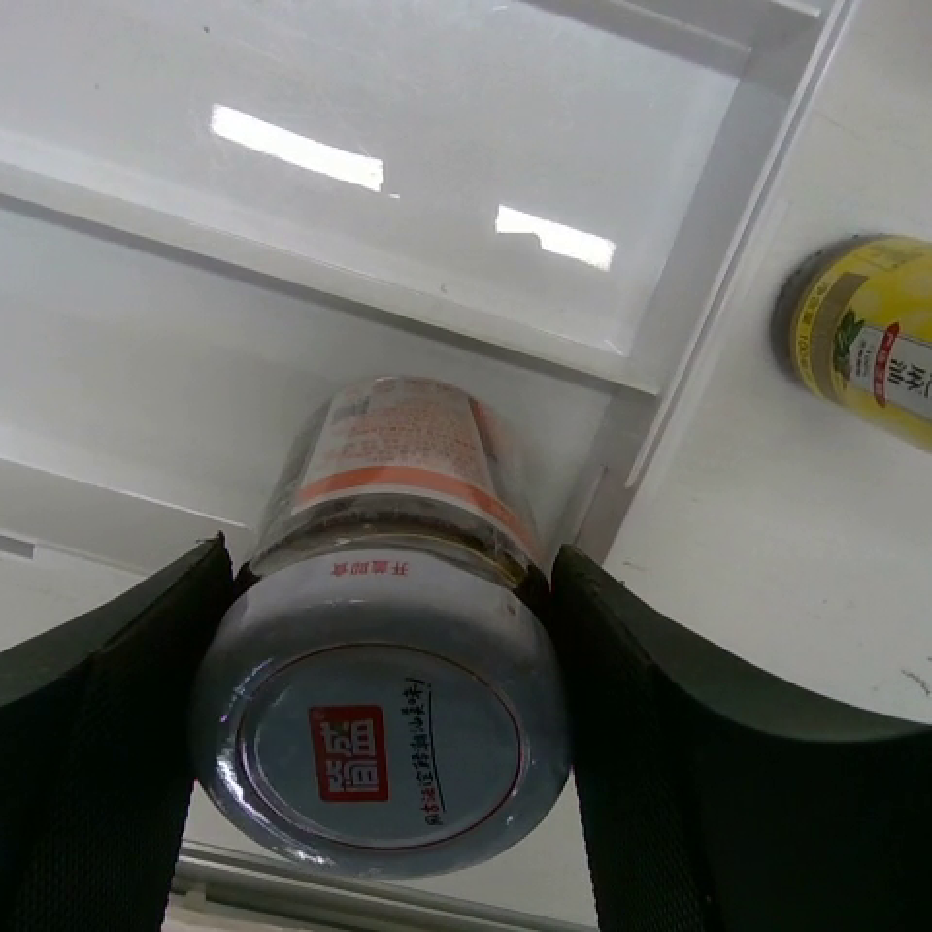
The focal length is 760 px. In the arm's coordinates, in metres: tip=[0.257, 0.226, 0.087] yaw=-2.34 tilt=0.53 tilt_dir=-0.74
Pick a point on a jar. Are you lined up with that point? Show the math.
Jar: pixel (377, 709)
Spot straight below the gripper: (391, 562)
Gap right in the image ~ 0.001 m
Gap up in the image ~ 0.004 m
Image right, in the arm's axes = (cos(yaw), sin(yaw)) = (cos(-2.34), sin(-2.34)) = (-0.696, -0.718)
Image up, in the arm's axes = (-sin(yaw), cos(yaw)) = (0.718, -0.696)
Move = gap right * image right + gap up * image up = 0.001 * (-0.696, -0.718) + 0.004 * (0.718, -0.696) = (0.002, -0.004) m
Goal = tip + move = (0.257, 0.226) + (0.002, -0.004) = (0.259, 0.222) m
Length of the move = sqrt(0.002**2 + (-0.004)**2) = 0.004 m
Lined up (within 0.02 m)? 0.004 < 0.02, so yes
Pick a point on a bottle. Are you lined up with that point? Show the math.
Bottle: pixel (917, 334)
Spot straight below the gripper: (391, 562)
Gap right in the image ~ 0.103 m
Gap up in the image ~ 0.044 m
Image right, in the arm's axes = (cos(yaw), sin(yaw)) = (cos(-2.34), sin(-2.34)) = (-0.696, -0.718)
Image up, in the arm's axes = (-sin(yaw), cos(yaw)) = (0.718, -0.696)
Move = gap right * image right + gap up * image up = 0.103 * (-0.696, -0.718) + 0.044 * (0.718, -0.696) = (-0.040, -0.105) m
Goal = tip + move = (0.257, 0.226) + (-0.040, -0.105) = (0.217, 0.121) m
Length of the move = sqrt((-0.040)**2 + (-0.105)**2) = 0.112 m
Lined up (within 0.02 m)? 0.112 >= 0.02, so no
